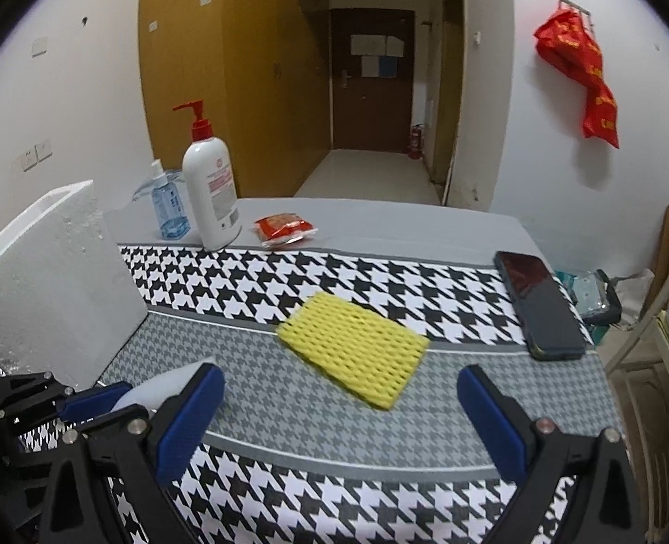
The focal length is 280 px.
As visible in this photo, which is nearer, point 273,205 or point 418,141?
point 273,205

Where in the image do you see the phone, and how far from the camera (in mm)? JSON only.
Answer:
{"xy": [539, 304], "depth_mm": 242}

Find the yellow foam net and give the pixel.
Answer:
[355, 355]

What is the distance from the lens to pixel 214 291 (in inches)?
11.59

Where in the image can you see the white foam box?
(54, 288)

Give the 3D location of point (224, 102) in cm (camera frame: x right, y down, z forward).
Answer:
(-54.1, -83.5, 112.5)

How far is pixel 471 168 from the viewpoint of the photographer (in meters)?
1.384

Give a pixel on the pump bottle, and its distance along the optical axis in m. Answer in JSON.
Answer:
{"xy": [211, 187], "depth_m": 0.309}

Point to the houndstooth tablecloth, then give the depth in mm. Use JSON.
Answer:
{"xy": [339, 486], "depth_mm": 141}

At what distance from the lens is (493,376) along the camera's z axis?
198mm

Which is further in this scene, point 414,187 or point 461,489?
point 414,187

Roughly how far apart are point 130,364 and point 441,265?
0.358 meters

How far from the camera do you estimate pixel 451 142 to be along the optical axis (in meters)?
2.223

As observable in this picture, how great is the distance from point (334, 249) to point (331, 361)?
16.9 centimetres

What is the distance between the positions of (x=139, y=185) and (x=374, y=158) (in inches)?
106.63

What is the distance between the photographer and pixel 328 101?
121.82 inches

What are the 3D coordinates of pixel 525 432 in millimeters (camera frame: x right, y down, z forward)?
(56, 46, 59)

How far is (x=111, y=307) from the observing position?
0.210 meters

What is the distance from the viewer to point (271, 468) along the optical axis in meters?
0.151

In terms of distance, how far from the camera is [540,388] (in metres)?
0.180

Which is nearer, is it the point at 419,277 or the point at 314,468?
the point at 314,468

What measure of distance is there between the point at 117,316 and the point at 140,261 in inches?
6.48
